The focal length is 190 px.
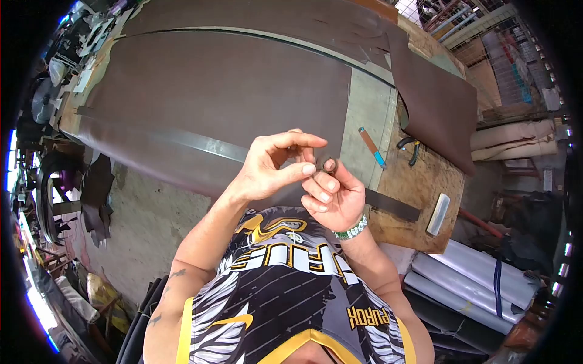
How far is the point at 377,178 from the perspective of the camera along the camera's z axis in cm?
57.6

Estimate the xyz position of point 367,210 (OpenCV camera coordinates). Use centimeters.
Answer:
(24.1, 7.1, 57.6)

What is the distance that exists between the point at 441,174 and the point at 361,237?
0.644 metres

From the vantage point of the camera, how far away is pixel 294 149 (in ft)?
0.955

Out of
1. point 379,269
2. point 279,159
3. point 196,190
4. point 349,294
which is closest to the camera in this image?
point 349,294

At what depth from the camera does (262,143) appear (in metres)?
0.237

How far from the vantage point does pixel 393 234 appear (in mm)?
619

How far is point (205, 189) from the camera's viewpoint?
524 millimetres

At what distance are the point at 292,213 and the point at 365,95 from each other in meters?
0.476

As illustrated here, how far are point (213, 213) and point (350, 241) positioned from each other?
0.244 meters

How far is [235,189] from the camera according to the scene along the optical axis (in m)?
0.264

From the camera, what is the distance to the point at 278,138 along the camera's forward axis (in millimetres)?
235

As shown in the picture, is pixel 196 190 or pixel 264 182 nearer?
pixel 264 182

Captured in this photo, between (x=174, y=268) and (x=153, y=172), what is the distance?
0.392 meters

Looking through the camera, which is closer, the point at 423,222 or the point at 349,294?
the point at 349,294

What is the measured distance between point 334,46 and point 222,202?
0.660m

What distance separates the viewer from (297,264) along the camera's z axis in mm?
247

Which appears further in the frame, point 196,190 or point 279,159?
point 196,190

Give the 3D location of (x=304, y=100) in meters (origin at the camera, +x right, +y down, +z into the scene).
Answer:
(0.032, -0.267, 0.521)

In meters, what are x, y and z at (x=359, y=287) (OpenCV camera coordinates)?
(0.097, 0.145, 0.236)

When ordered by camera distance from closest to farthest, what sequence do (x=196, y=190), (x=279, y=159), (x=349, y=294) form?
(x=349, y=294) < (x=279, y=159) < (x=196, y=190)

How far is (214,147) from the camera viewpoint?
51.0 centimetres

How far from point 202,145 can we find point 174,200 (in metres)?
1.056
